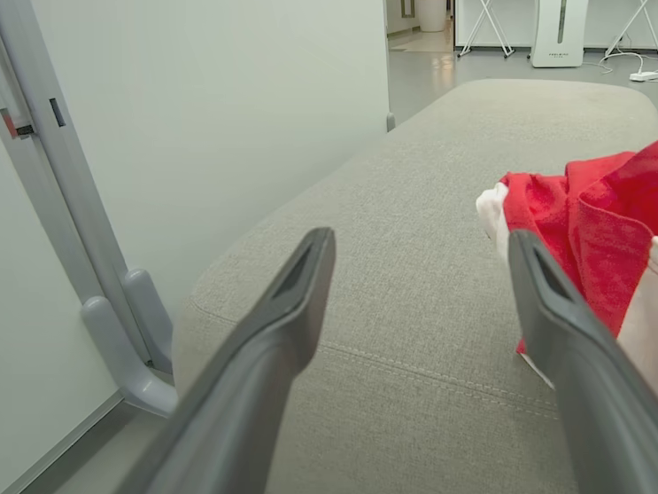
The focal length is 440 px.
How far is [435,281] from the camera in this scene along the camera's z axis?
387mm

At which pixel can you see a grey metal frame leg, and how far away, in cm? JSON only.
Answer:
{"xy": [125, 332], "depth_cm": 70.2}

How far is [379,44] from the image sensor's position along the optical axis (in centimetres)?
123.5

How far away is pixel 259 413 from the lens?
0.071m

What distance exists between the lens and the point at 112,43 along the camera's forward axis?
61.3 cm

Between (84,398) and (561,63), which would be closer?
(84,398)

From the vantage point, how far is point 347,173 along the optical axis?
24.62 inches

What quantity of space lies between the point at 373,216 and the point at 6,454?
53.8 centimetres

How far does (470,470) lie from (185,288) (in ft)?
1.969

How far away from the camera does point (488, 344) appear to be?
328mm

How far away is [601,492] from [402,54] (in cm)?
420.0

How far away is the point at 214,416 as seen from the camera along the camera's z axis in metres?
0.065

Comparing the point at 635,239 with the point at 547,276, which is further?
the point at 635,239

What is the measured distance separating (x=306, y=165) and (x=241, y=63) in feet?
0.955

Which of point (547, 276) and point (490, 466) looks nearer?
point (547, 276)

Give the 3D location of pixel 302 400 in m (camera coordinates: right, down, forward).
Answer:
(-0.021, 0.130, 0.386)

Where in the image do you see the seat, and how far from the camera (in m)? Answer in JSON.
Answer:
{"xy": [417, 180], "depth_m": 0.557}

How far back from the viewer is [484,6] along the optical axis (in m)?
3.235

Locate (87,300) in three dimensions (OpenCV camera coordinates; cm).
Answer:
(-32.5, 7.1, 65.6)
